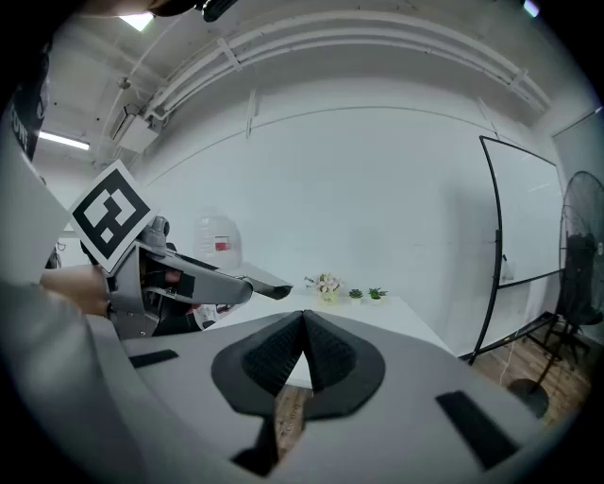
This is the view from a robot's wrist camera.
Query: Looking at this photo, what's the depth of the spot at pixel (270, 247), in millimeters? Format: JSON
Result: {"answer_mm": 1008}
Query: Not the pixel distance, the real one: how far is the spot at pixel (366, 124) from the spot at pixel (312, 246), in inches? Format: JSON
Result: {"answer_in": 39.2}
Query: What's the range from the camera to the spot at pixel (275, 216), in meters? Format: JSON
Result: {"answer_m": 1.000}
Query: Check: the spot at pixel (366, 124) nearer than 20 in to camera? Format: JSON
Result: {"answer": false}
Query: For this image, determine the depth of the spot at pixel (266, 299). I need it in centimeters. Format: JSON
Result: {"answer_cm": 84.4}
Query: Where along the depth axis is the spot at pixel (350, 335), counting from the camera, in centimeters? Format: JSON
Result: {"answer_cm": 7.0}
